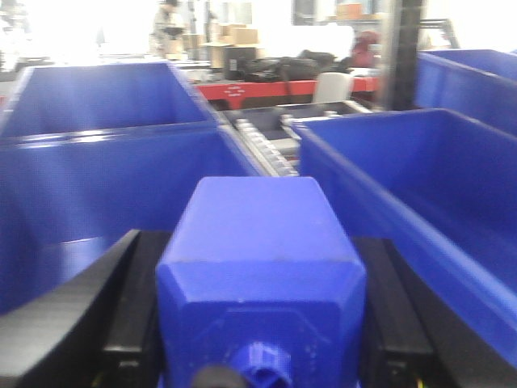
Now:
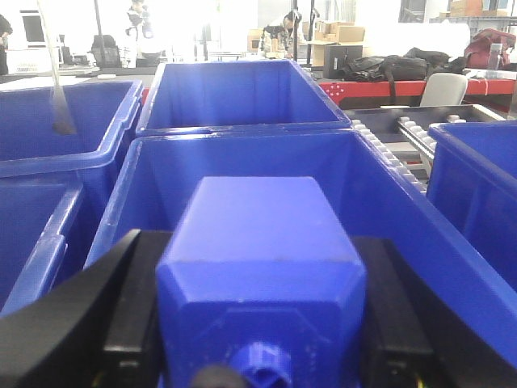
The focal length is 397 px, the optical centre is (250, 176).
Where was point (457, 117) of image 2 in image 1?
[333, 113]
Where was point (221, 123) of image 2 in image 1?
[99, 127]
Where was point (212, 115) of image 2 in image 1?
[90, 120]
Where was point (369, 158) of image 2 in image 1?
[231, 156]
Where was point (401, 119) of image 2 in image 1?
[282, 116]
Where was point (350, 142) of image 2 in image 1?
[218, 140]
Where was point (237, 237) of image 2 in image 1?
moved
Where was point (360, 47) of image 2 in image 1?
[254, 48]
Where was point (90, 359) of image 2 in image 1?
on the gripper
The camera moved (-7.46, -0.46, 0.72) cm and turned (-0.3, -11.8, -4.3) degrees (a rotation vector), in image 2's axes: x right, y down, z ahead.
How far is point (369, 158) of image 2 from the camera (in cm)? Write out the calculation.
Match in image 1: (231, 156)
Lens distortion: small
Corrected for the turn = (231, 156) rotated by (0.3, 11.8, 4.3) degrees = (315, 155)
Parallax in x = 315 - 369 = -54 px
Pixels from centre = 315 - 250 = 65 px
Depth = (focal length · move right - pixels from centre · move ahead) / parallax = (397 · (-7.46) - 65 · 0.72) / (-54) = (-2961.62 - 46.8) / (-54) = -3008.42 / (-54) = 55.7 cm
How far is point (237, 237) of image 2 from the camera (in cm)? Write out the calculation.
Match in image 1: it moved, so can't triangulate
Depth ≈ 8.8 cm
